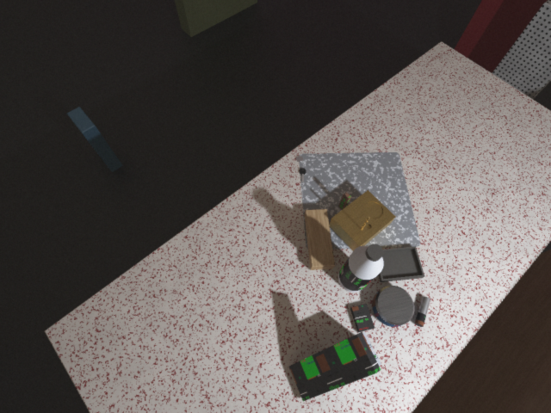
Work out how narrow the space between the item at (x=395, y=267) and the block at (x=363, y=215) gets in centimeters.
2.4

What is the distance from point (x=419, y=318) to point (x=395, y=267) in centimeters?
12.4

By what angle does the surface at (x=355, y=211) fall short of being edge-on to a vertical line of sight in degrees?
90

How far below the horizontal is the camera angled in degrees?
64

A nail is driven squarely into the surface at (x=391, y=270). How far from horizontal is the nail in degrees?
90

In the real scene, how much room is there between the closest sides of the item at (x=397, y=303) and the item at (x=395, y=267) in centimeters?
1.6

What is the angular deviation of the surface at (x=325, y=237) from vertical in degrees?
90

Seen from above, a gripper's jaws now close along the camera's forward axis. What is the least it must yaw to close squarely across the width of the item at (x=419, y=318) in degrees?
64

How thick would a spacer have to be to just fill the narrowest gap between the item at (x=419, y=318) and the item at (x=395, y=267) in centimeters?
4.3

